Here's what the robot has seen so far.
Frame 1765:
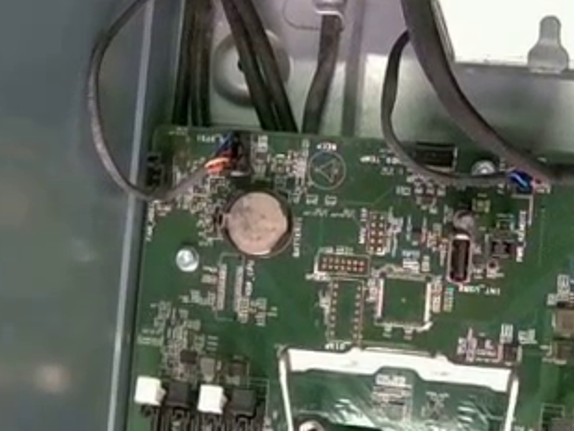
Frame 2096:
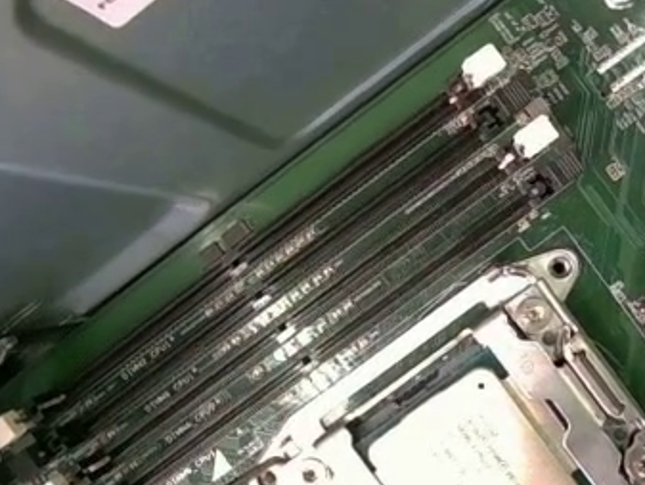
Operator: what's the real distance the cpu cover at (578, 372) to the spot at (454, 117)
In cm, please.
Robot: 7.0
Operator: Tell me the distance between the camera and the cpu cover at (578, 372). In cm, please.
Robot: 17.9
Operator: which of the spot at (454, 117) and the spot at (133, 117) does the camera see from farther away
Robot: spot at (454, 117)
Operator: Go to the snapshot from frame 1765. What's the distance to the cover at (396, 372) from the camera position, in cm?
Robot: 23.4
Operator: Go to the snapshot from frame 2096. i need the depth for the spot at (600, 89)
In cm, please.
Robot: 18.4
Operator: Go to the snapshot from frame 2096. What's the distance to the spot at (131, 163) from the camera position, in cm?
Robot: 14.2
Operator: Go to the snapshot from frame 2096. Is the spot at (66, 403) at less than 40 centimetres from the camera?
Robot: yes
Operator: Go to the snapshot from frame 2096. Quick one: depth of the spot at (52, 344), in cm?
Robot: 21.2
